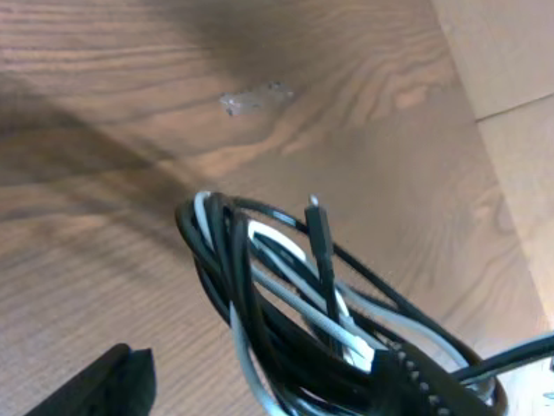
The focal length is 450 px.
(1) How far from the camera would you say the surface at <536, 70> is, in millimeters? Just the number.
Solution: 665
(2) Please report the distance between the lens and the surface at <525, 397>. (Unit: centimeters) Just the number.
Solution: 59.5
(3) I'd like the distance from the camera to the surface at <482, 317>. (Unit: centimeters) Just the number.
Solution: 55.1
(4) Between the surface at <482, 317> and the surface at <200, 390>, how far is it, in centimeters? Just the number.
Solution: 42.7
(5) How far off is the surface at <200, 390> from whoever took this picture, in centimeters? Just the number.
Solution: 23.8
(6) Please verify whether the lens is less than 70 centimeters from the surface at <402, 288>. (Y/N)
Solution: Y
